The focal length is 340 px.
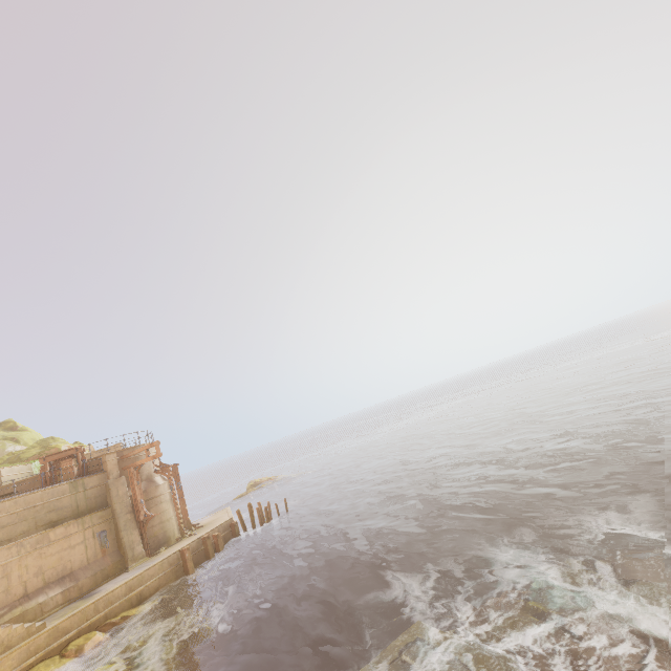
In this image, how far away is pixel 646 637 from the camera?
22.0 ft

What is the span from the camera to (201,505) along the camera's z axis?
60.2m

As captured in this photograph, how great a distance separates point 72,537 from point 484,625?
2119cm

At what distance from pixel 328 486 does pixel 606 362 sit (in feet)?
176

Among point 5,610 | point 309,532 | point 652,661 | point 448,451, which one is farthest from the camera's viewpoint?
point 448,451

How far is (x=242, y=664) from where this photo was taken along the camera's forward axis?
11227 mm

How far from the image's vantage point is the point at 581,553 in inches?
410

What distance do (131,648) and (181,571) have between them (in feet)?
20.8

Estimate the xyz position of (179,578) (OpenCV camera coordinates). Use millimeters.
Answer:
(-9209, 14356, 19844)

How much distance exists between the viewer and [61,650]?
14.4 m

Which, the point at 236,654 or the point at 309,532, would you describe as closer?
the point at 236,654

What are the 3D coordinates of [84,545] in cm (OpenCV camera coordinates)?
(-1409, 1180, 1883)

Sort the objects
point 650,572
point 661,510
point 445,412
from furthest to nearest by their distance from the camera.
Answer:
point 445,412
point 661,510
point 650,572

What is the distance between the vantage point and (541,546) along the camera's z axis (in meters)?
12.0

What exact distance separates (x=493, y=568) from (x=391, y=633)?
13.7 feet

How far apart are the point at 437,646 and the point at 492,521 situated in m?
8.55

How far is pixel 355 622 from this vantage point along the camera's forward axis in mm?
11523

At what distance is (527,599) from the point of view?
8.65 metres

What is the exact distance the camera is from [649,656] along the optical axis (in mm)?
6359

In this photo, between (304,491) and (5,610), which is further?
(304,491)

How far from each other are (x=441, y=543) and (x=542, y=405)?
31281 millimetres

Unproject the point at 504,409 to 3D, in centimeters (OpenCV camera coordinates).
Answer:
(2333, 1018, 4622)

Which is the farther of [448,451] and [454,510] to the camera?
[448,451]
